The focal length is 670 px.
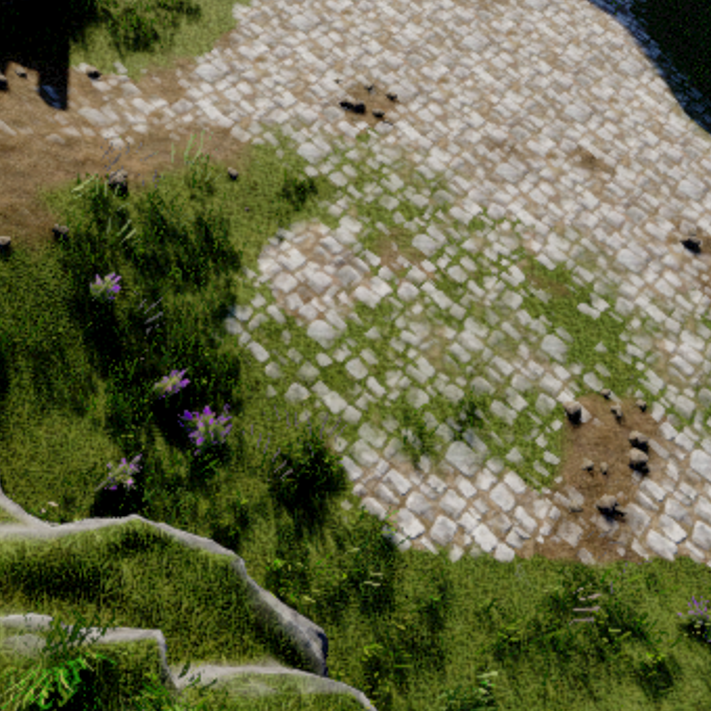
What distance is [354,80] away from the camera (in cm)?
1366

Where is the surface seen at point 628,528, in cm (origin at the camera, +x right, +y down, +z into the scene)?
(380, 243, 1021)

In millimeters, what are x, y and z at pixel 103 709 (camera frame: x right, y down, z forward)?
(-2115, 2934, 5460)

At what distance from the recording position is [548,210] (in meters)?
13.1

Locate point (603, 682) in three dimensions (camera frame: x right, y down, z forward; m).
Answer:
(2.98, 4.01, 8.88)

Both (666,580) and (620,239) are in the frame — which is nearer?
(666,580)

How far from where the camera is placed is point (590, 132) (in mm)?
14597

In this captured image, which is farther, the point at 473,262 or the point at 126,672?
the point at 473,262

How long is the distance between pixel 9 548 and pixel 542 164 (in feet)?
38.7

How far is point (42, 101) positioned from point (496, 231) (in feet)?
27.1

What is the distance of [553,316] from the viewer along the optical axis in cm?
1184

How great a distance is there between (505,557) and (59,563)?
589 centimetres

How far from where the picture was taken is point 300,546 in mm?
8844

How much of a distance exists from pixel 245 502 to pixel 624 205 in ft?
31.3

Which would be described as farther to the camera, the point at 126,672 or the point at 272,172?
the point at 272,172

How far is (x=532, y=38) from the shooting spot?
1586cm

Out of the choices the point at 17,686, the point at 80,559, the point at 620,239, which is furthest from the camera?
the point at 620,239

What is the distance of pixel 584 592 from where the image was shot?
9299mm

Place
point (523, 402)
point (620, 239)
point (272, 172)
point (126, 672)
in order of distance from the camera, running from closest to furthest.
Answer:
1. point (126, 672)
2. point (523, 402)
3. point (272, 172)
4. point (620, 239)

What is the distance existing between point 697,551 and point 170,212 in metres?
9.40

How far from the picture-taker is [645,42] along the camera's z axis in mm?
17196

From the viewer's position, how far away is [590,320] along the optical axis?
11999 mm

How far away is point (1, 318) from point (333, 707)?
5.90 m
